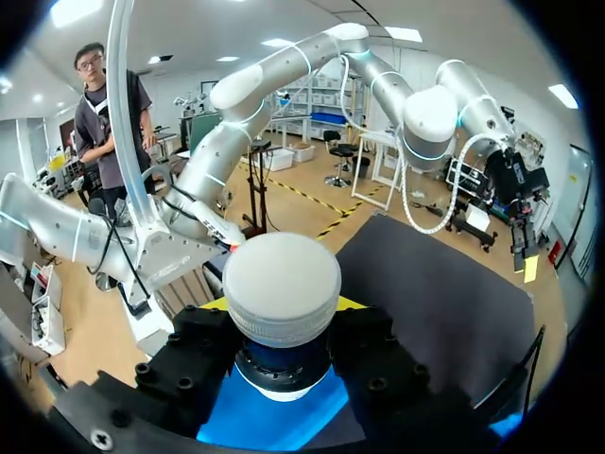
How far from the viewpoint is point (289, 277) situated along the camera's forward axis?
76mm

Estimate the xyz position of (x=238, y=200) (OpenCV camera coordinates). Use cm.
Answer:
(-55.9, -22.6, 206.4)

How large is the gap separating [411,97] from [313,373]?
37.4 cm

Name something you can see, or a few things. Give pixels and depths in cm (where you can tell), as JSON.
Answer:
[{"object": "blue bin", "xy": [284, 425]}, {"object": "cap", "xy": [282, 283], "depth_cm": 7.4}]

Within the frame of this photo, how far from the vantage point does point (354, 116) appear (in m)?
3.565

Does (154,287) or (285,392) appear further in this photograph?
(154,287)

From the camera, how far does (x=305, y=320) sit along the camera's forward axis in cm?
6.6

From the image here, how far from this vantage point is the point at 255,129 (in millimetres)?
480

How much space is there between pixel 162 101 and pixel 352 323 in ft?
18.881

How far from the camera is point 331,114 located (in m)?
3.689

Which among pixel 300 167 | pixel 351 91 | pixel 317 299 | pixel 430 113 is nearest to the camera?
pixel 317 299

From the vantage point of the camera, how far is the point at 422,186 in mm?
2548

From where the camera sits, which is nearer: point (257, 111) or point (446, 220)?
point (446, 220)

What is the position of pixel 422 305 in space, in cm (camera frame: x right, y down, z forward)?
(25.2, 16.1, 30.1)

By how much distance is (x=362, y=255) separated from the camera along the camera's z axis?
1.361 feet

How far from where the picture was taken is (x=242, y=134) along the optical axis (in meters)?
0.464

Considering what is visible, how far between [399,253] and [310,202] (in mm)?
1679

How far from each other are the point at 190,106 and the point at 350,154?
14.611 feet
